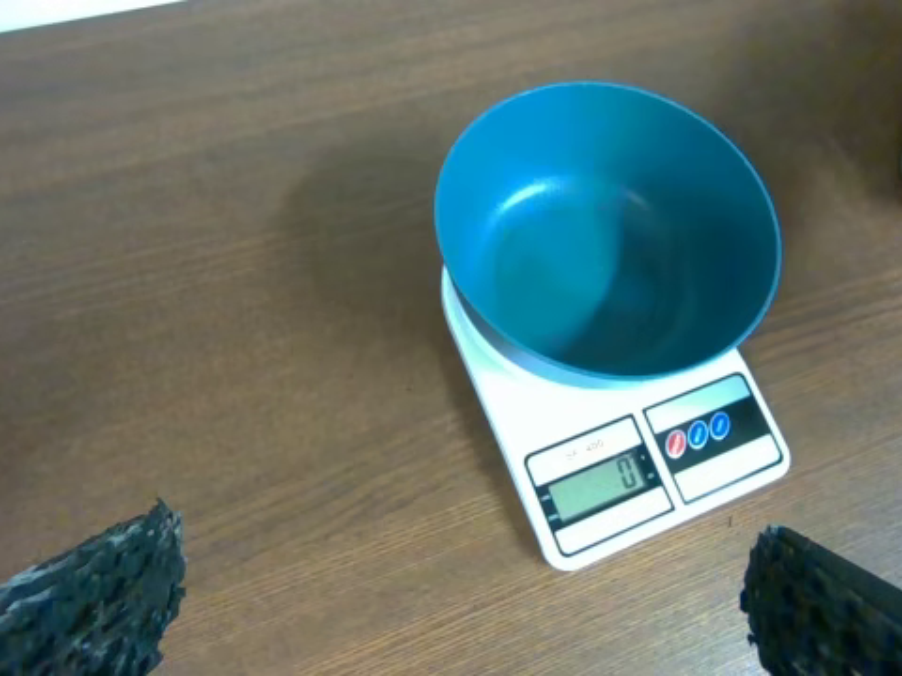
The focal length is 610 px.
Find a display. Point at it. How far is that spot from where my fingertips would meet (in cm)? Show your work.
Where the fingertips would meet: at (468, 554), depth ≈ 9.5 cm
Display: at (606, 481), depth ≈ 32.7 cm
Forward = object depth - fingertip depth = 32.7 - 9.5 = 23.2 cm
Right of the fingertips ≈ 7.1 cm
Down from the fingertips ≈ 4.3 cm
Straight-line distance = sqrt(forward^2 + right^2 + down^2) = sqrt(23.2^2 + 7.1^2 + 4.3^2) = 24.6 cm
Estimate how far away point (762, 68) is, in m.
0.498
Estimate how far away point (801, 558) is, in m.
0.085
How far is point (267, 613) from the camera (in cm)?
30.3
